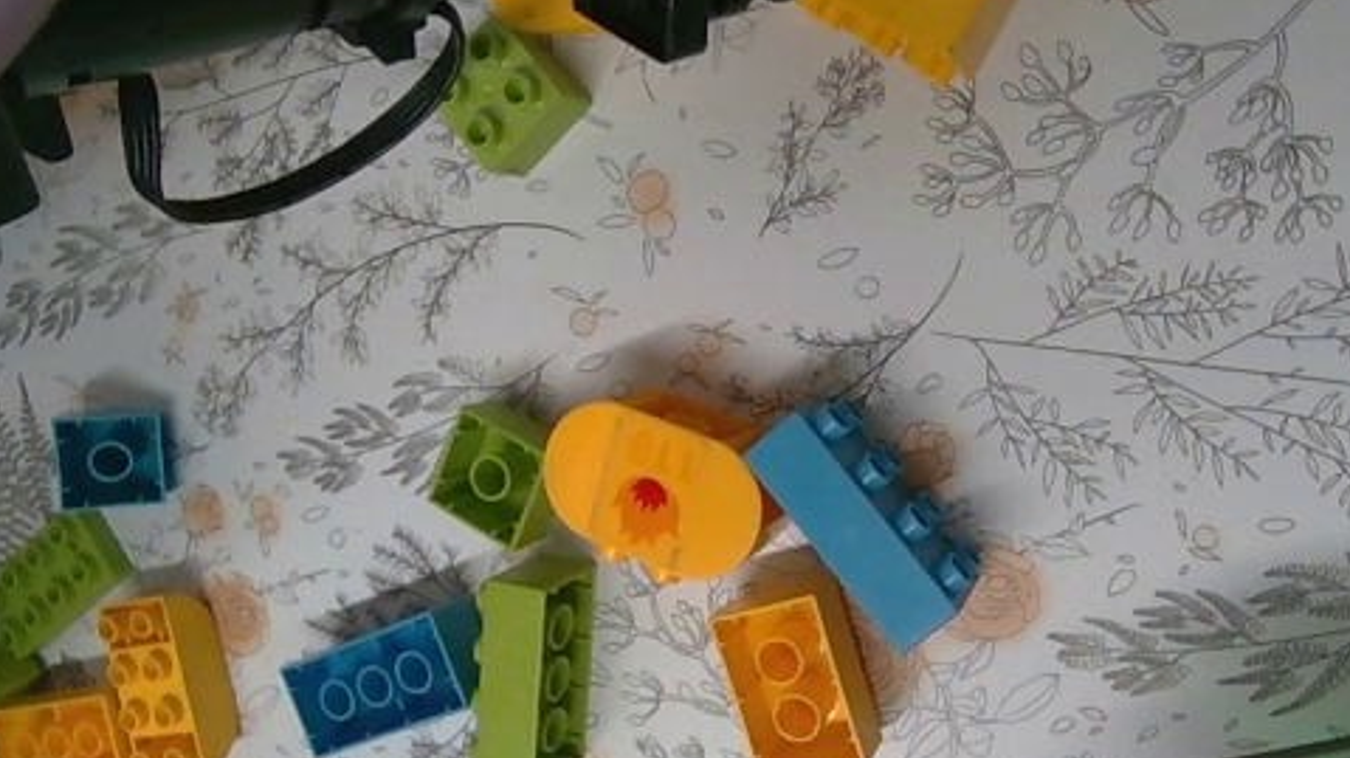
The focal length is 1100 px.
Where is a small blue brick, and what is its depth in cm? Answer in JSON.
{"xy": [407, 672], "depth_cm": 33.7}
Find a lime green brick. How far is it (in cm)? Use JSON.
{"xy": [534, 655], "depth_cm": 30.6}
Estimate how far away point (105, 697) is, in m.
0.379
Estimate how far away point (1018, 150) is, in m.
0.278
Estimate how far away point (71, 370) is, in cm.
39.4
